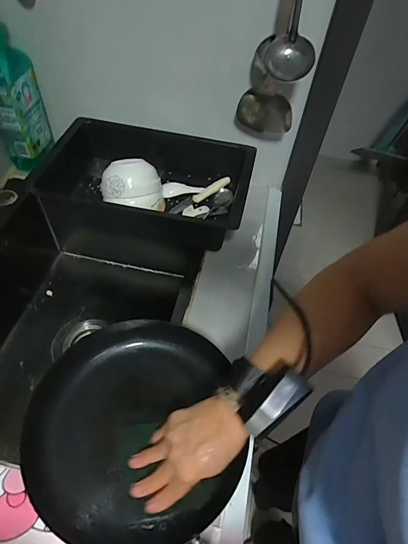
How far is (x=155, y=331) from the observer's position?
0.481 metres

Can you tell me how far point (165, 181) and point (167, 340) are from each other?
1.246 feet

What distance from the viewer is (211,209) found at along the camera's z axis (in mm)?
683

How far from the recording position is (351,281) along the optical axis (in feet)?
1.075

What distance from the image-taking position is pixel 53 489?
1.187 feet

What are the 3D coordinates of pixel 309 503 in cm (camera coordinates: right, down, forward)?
(8.9, 19.6, 29.1)

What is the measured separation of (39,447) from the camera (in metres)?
0.382

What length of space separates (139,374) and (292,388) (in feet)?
0.716

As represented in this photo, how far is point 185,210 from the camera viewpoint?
2.229 ft

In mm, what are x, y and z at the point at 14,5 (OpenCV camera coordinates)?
(-335, -469, 623)

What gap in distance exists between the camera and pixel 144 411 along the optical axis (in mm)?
435

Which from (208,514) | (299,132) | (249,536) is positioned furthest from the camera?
(249,536)

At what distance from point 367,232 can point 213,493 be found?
181.5 cm

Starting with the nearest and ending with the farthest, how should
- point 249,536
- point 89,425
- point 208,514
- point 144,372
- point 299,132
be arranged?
1. point 208,514
2. point 89,425
3. point 144,372
4. point 299,132
5. point 249,536

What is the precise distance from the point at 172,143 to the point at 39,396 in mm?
520

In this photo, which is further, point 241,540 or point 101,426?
point 101,426

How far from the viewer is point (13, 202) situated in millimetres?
672

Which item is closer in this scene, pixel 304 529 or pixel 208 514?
pixel 304 529

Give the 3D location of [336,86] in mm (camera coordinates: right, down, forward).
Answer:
(177, -247, 474)

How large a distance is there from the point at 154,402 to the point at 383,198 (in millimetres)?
1775

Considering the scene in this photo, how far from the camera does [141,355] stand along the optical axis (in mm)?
462

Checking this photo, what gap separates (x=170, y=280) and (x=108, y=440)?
44.7 centimetres
